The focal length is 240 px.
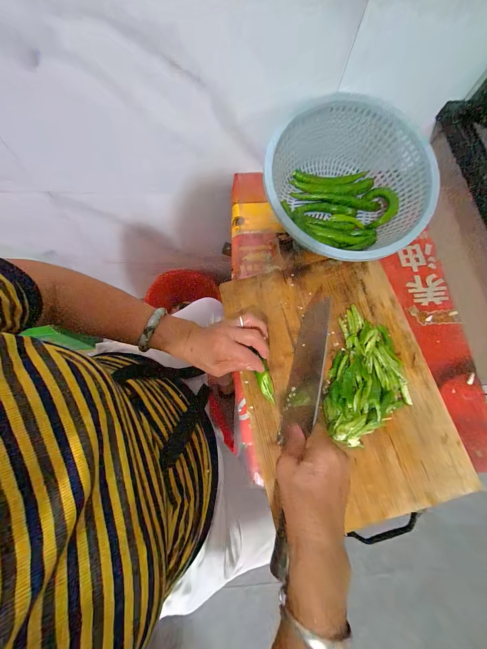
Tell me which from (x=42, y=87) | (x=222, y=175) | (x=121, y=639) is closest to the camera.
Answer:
(x=121, y=639)

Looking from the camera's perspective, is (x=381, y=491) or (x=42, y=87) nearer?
(x=381, y=491)

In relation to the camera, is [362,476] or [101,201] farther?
[101,201]

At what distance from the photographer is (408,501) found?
1.090 ft

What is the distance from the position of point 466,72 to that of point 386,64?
0.131m

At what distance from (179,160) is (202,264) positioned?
0.371 m

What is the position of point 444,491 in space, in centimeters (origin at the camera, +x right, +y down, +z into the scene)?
(27.7, 23.0, 33.5)

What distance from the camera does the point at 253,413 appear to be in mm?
370

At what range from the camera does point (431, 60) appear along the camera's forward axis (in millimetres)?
388

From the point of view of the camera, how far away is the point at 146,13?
315mm

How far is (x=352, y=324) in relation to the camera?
0.406m

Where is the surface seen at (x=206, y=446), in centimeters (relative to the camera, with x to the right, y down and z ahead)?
(-5.7, 18.9, 37.8)

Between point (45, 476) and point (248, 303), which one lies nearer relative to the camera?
point (45, 476)

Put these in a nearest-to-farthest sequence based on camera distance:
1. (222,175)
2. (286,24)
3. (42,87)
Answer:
(286,24)
(42,87)
(222,175)

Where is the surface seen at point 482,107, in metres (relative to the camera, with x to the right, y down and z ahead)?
(0.372, -0.339, 0.380)

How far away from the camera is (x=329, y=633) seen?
0.578ft

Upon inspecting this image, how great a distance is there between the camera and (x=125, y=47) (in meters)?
0.360

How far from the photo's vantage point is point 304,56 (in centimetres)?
36.8

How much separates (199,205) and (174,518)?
2.232 ft

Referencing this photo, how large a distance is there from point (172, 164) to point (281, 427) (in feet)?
1.984

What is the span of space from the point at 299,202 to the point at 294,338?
283 mm

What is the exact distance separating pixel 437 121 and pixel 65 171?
74.7cm

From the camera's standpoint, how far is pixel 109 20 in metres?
0.326
